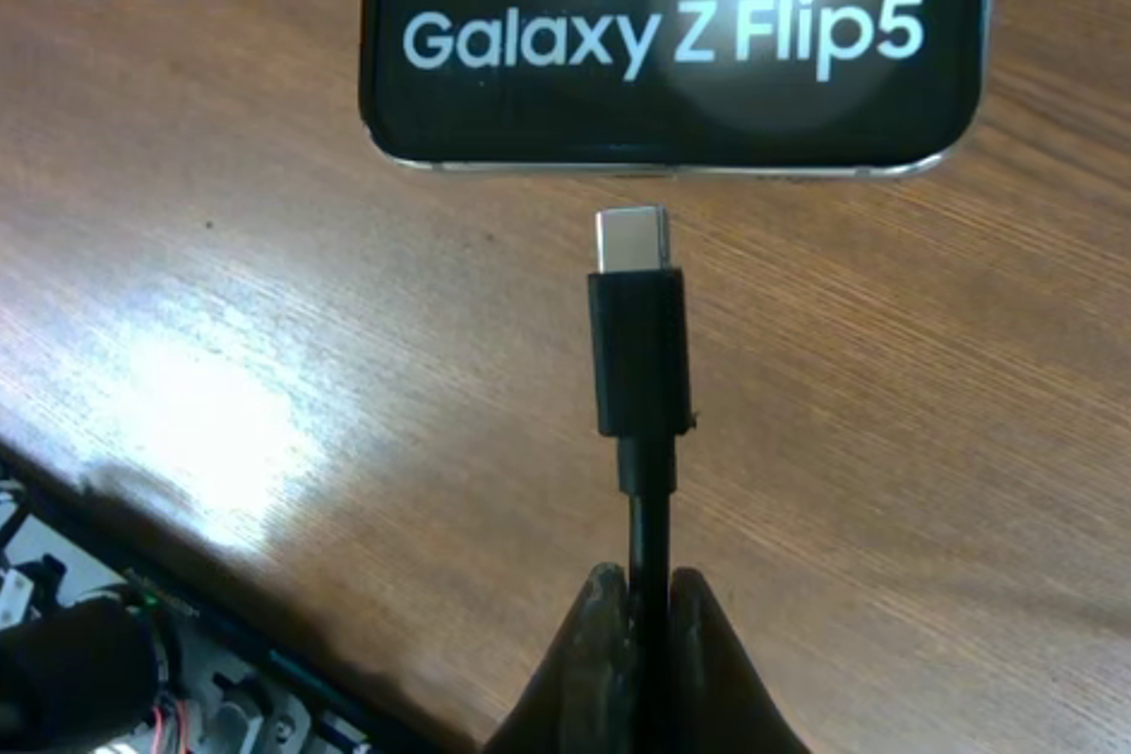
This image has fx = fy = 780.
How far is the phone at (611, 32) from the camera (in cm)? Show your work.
True size ≈ 7.1 cm
Opposite edges: (363, 32), (985, 32)
Size in pixels = 985 − 363 = 622 px
Distance from the camera = focal length × true size / size in pixels = 780 × 7.1 / 622 = 8.9 cm
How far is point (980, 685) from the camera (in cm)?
29.4
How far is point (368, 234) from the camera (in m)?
0.366
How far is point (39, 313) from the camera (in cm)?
41.7
